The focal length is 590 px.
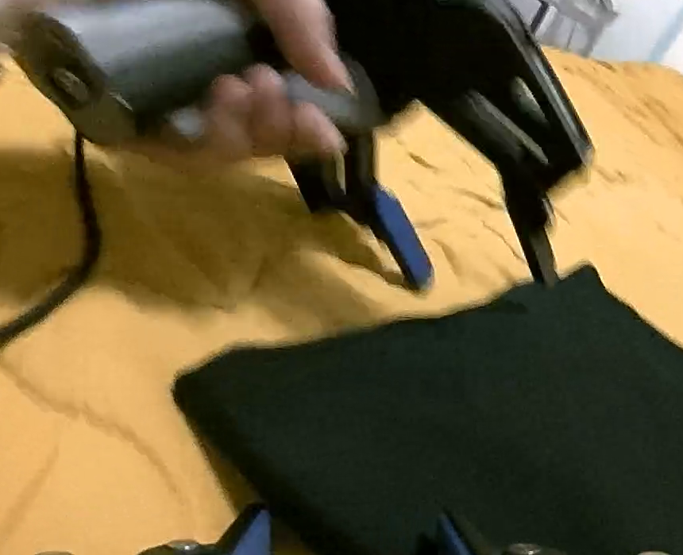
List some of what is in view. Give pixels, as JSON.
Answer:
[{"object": "shirt", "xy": [522, 418]}]

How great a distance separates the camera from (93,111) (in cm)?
16.9

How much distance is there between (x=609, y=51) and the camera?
185.3 cm

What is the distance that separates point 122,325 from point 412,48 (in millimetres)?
151

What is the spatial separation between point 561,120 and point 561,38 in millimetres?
1844

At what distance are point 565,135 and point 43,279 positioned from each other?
0.208 m

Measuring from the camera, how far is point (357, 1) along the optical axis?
21.7cm

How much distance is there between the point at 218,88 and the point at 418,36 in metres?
0.080

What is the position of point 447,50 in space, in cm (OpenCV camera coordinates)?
(4.0, -8.9, 21.8)

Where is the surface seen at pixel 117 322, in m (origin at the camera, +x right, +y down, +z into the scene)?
(-0.082, 0.014, 0.209)

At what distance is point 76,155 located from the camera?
265mm

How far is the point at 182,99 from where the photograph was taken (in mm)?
182

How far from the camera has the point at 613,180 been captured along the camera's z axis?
695mm

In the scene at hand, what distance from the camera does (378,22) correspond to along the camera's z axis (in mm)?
220

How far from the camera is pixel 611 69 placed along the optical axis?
141.9 centimetres
